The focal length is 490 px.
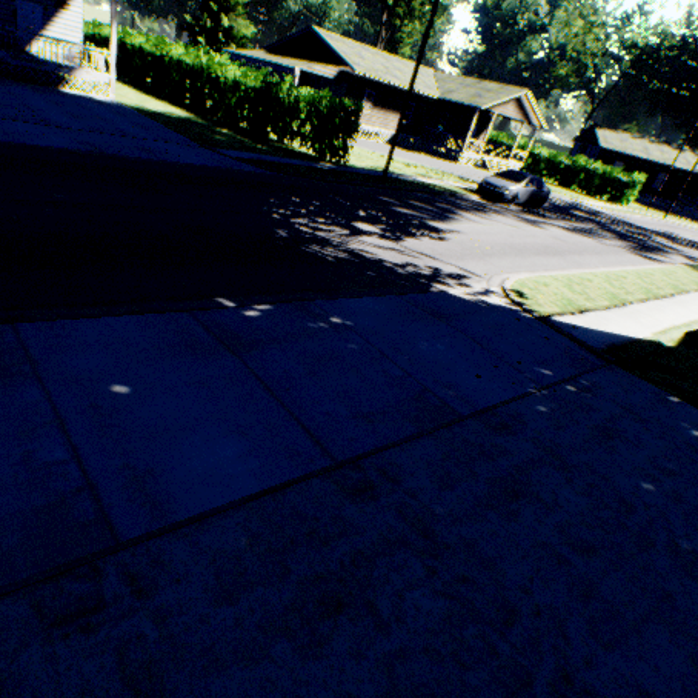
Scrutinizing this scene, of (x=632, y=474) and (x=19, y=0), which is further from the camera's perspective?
(x=19, y=0)

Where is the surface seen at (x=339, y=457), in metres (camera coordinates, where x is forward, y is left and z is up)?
(4.86, 0.12, -1.08)

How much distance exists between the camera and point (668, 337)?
39.1 ft

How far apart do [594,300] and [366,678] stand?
12.0 m

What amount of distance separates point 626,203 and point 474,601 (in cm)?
5266

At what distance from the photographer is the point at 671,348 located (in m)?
11.4

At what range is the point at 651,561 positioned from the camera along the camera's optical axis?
4.87 metres

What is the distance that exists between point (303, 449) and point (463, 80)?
50321mm

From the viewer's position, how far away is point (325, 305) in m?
8.07

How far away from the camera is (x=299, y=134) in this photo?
23.7 metres

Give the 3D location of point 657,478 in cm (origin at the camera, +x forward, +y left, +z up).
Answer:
(627, -369, -158)

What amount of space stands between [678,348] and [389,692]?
11.2 m

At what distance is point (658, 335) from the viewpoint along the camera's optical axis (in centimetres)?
1163

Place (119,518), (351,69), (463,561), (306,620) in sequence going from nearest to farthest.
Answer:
(306,620) < (119,518) < (463,561) < (351,69)

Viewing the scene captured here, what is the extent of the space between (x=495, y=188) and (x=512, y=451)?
22672mm

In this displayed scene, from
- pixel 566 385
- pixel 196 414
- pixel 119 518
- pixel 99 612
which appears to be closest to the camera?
pixel 99 612

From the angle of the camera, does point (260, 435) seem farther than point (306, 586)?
Yes

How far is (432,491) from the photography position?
484 centimetres

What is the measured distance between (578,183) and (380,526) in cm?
5385

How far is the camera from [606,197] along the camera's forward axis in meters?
49.8

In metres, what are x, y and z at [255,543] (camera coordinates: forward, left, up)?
(3.68, 0.72, -1.49)

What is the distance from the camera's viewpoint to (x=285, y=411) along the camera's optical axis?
521cm

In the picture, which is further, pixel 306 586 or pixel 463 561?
pixel 463 561
